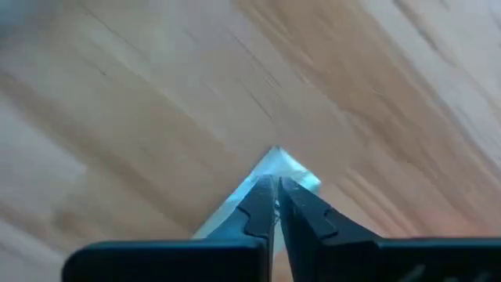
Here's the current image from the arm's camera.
Query: How far apart are the fingertips and the small pale packet at pixel (282, 168), in metres? No need to be exact. Number only.
Result: 0.01
